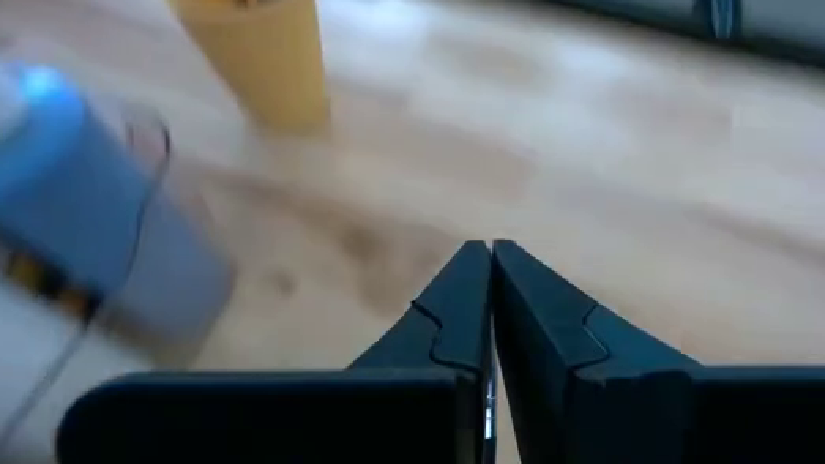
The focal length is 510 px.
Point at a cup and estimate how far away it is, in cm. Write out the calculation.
Position in the image: (256, 35)
Edge pixels: (189, 34), (316, 19)
Span in pixels = √((316 - 189)² + (34 - 19)²) = 128 px
True span ≈ 6.6 cm
Depth = focal length × true span / span in pixels = 510 × 6.6 / 128 = 26.3 cm
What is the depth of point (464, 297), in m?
0.077
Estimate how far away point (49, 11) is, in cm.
42.0
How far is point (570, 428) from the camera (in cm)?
6.1
